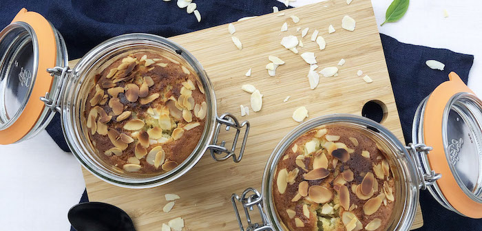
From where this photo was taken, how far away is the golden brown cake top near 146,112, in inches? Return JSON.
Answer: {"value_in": 14.5}
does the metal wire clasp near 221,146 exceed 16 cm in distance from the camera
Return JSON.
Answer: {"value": true}
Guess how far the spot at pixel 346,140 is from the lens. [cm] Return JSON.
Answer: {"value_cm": 36.6}
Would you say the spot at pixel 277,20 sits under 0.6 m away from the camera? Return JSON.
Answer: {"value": true}
